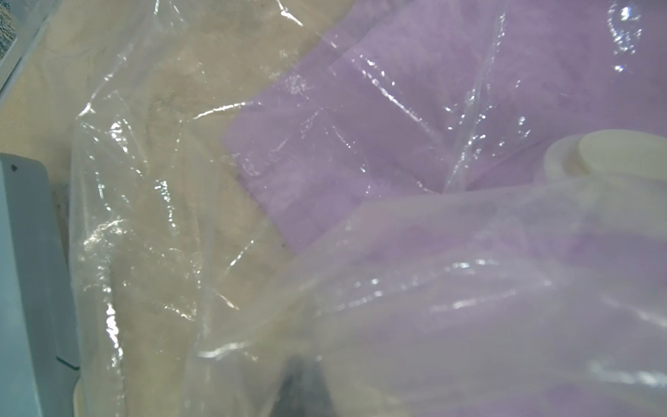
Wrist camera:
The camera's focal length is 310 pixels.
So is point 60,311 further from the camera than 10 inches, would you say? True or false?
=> False
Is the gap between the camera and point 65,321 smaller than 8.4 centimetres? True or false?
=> False
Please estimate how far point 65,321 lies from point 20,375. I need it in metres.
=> About 0.028 metres apart.
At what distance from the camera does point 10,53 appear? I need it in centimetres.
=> Looks like 21.9 centimetres.
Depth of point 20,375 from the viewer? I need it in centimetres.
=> Point 20,375 sits about 13.7 centimetres away.
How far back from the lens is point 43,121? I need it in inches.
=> The camera is 8.0 inches from point 43,121.
